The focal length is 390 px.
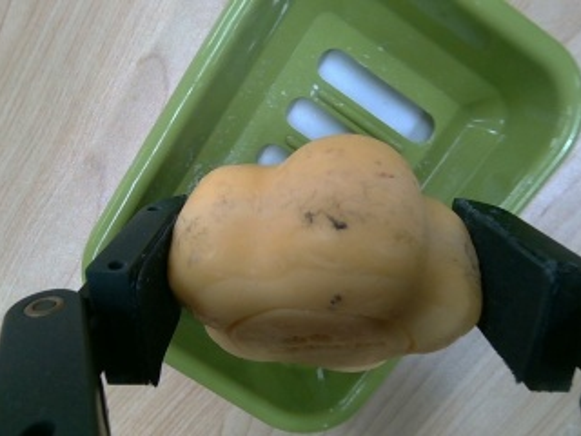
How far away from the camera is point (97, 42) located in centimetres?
12.9

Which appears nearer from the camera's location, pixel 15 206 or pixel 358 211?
pixel 358 211

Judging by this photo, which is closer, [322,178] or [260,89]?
[322,178]

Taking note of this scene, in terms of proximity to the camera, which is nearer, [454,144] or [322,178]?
[322,178]

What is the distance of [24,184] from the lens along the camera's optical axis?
0.455 ft

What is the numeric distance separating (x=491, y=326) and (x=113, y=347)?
0.228 ft

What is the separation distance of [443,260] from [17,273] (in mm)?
152

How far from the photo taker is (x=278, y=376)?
120 millimetres

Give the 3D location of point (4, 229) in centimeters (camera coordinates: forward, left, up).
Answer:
(14.2, 10.7, -0.4)

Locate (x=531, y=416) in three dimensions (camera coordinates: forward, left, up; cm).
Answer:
(15.5, -9.4, -7.7)

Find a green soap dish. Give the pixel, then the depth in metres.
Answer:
[531,82], 0.100 metres

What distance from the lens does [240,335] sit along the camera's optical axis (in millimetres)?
65

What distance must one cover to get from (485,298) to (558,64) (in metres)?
0.060

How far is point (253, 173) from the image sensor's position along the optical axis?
0.230ft

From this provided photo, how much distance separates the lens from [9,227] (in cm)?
14.2

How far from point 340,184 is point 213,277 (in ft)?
0.081

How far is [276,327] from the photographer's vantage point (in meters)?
0.063

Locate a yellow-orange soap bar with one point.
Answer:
[327,249]

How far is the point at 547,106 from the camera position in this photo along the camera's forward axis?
0.325 feet
